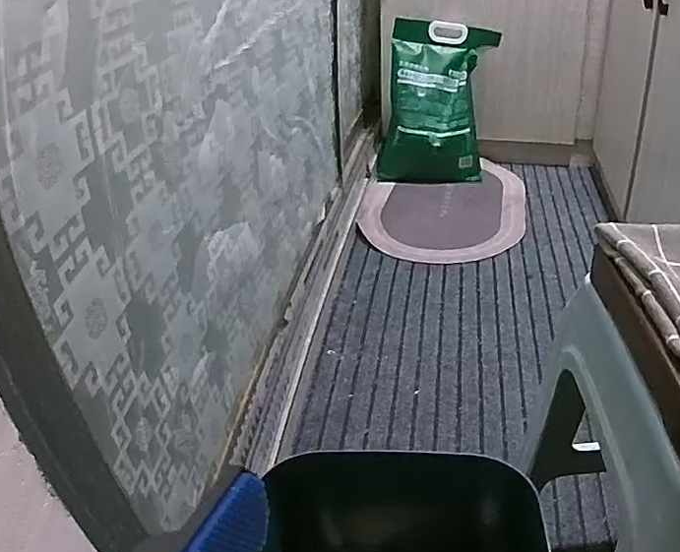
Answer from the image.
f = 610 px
Camera distance of the green bag at column 433, row 101? -> I'd say 1.46 m.
What's the z-distance of the striped floor mat at column 430, row 341 from the camera? -> 1.01 m.
Depth of the patterned sliding door at column 145, row 67 from the viewer? -> Somewhere near 0.46 m.
Does the point at column 53, row 443 or the bin at column 401, row 538 sit farther from the camera? -> That would be the bin at column 401, row 538.
Would you say the point at column 602, row 318 or the point at column 222, row 74 is farther from the camera? -> The point at column 222, row 74 is the more distant one.
Judging by depth only, is the point at column 412, row 214 nearer to the viewer than the point at column 624, row 426? True or false? -> false
In the actual world, the point at column 412, row 214 is how far from the point at column 297, row 62? -> 0.60 m
Camera distance of the point at column 451, row 275? -> 1.18 m or so.
